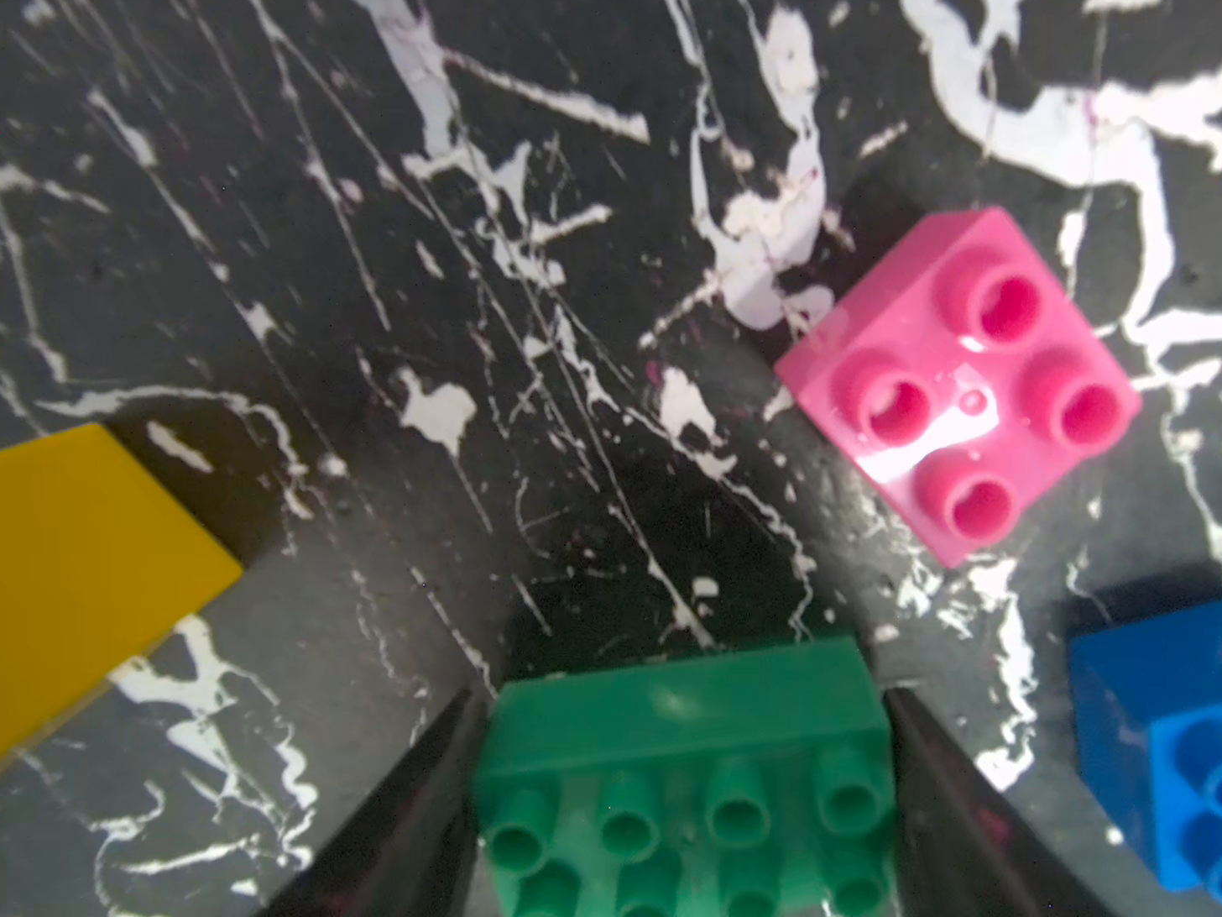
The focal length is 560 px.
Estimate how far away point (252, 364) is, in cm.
8.8
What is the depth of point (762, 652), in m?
0.097
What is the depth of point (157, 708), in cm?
10.3
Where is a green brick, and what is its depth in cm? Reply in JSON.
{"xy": [685, 788], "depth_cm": 8.3}
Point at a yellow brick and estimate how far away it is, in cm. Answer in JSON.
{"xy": [59, 562], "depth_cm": 7.6}
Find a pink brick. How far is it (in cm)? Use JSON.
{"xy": [959, 379], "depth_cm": 6.8}
